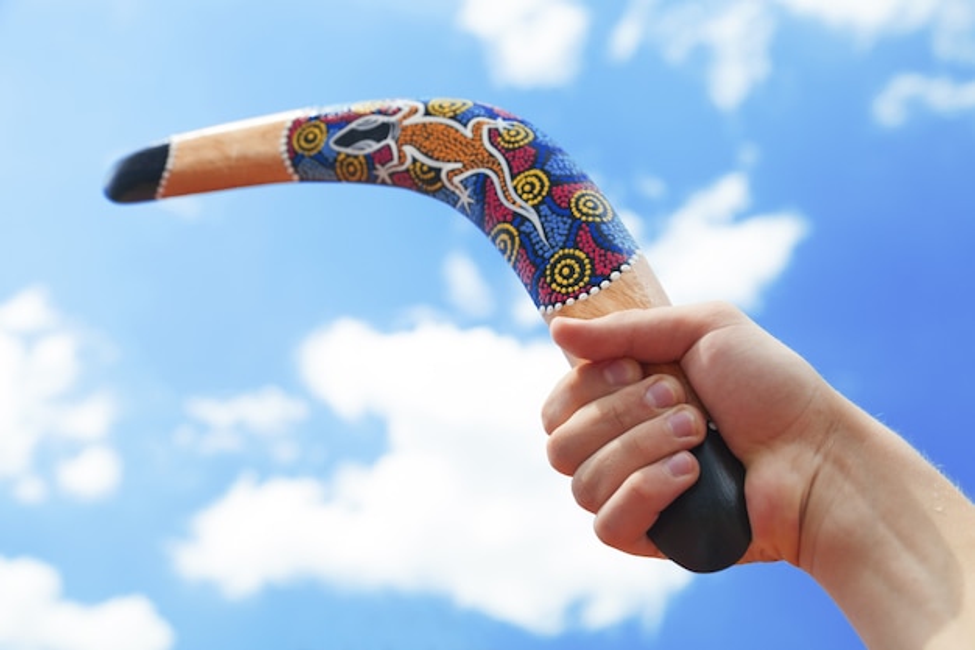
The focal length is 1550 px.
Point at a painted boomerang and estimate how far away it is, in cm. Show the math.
Pixel: (494, 203)
Opposite edges: (232, 123), (742, 469)
Span in pixels = √((742 - 232)² + (469 - 123)²) = 616 px
True span ≈ 22.5 cm
Depth = focal length · true span / span in pixels = 1550 · 22.5 / 616 = 56.6 cm
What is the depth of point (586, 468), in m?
0.502
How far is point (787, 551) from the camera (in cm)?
50.6
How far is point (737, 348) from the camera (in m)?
0.499
